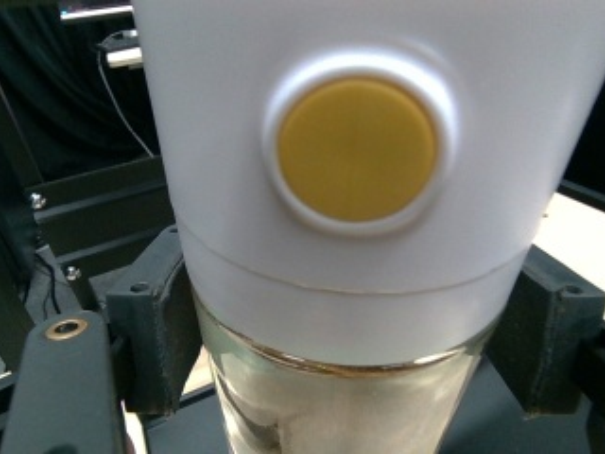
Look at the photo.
Prompt: What depth would a depth sensor at the camera report for the surface at (604, 331)?
Response: ~2.9 inches

Prompt: Find the distance between the surface at (123, 369) and the camera.
Response: ~2.7 inches

Prompt: Which is closer: the surface at (348, 434), the surface at (180, 23)?
Response: the surface at (180, 23)

Prompt: Of the surface at (490, 424) and the surface at (273, 19), which has the smaller depth?
Response: the surface at (273, 19)

